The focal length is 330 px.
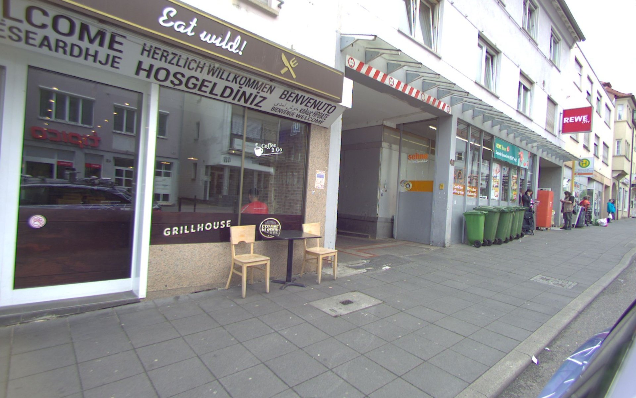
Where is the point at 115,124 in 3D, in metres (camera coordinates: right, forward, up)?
(-4.55, 7.53, 1.55)

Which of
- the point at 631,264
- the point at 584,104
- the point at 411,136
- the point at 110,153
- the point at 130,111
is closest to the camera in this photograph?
the point at 130,111

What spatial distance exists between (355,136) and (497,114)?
13.6 feet

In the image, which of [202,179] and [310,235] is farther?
[202,179]

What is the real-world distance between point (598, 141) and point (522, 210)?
17.4 metres

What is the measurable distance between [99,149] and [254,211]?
32.1ft

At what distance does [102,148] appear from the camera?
39.8ft

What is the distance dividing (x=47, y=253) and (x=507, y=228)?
10.5 metres

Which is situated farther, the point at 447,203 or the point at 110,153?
the point at 110,153

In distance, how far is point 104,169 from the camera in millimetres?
12193

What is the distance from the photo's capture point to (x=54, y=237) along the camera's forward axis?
3501mm

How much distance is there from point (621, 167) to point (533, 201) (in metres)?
21.6

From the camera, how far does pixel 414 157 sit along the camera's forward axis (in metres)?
9.55

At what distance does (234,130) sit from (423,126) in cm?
614

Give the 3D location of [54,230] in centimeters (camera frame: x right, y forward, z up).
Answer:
(-277, 351, -36)

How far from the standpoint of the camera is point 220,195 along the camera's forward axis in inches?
299

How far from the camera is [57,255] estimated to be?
11.6ft

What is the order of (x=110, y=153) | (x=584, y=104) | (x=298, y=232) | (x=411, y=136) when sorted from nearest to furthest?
(x=298, y=232), (x=411, y=136), (x=110, y=153), (x=584, y=104)

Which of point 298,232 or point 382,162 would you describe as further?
point 382,162

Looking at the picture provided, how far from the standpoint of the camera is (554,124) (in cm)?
1490

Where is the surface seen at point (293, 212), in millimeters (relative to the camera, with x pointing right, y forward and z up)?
(-360, 5751, -283)

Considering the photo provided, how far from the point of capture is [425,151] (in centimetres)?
1097

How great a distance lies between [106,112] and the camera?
635 centimetres
